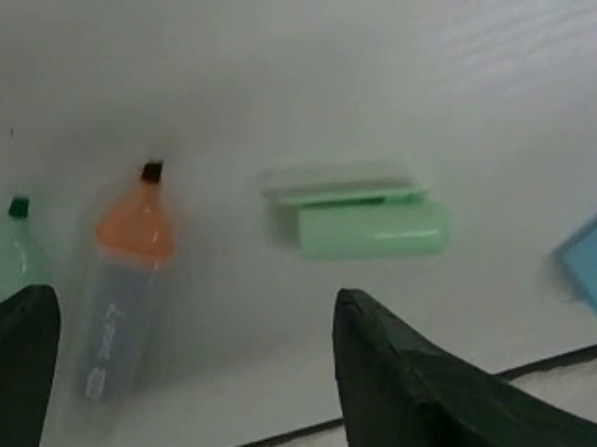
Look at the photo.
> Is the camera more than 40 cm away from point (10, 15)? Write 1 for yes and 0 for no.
0
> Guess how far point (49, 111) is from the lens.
19.0 cm
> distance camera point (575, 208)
21.6 cm
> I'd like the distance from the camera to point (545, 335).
23.9 cm
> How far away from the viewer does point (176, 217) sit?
20.9 cm
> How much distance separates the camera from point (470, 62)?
19.2 cm
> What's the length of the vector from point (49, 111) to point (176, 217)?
4.7 cm
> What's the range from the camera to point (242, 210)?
21.0 cm
